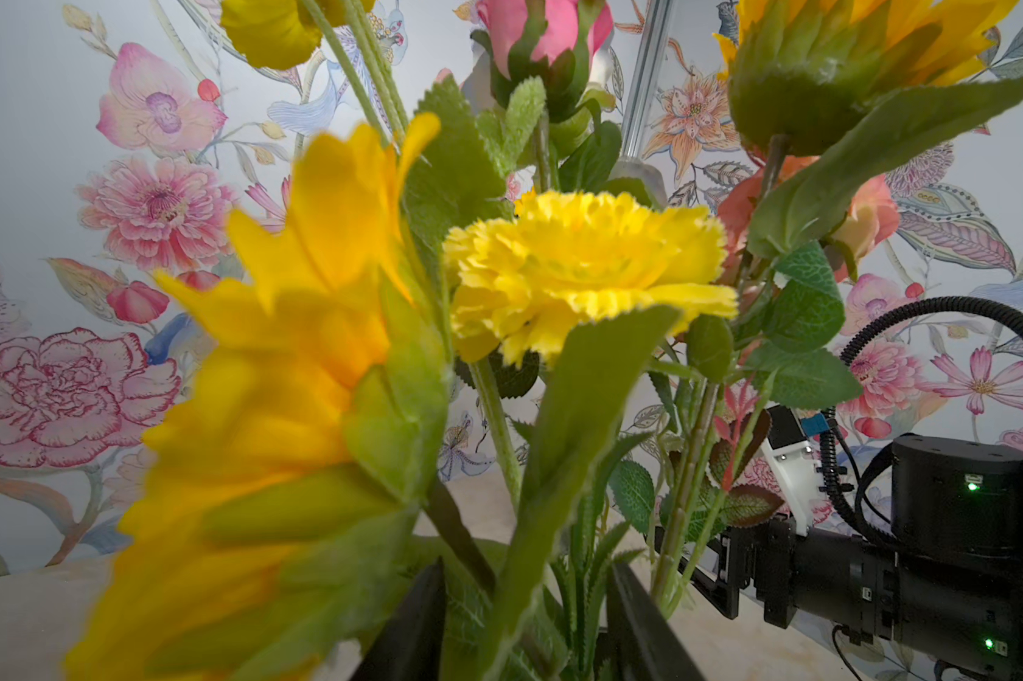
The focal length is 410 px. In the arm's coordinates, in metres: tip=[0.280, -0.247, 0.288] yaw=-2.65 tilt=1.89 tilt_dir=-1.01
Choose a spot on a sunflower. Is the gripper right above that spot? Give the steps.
Sunflower: pixel (819, 59)
Going straight down, the gripper lands at: (528, 586)
Offset right in the image ≈ 0.068 m
Offset up in the image ≈ 0.065 m
Image right, in the arm's axes = (cos(yaw), sin(yaw)) = (cos(-2.65), sin(-2.65)) = (-0.882, -0.472)
Image up, in the arm's axes = (-sin(yaw), cos(yaw)) = (0.472, -0.882)
Move = offset right × image right + offset up × image up = 0.068 × (-0.882, -0.472) + 0.065 × (0.472, -0.882) = (-0.029, -0.089) m
Target = tip + move = (0.280, -0.247) + (-0.029, -0.089) = (0.251, -0.336) m
Distance to move = √((-0.029)² + (-0.089)²) = 0.094 m
Lined up (within 0.02 m)? 0.094 ≥ 0.02, so no
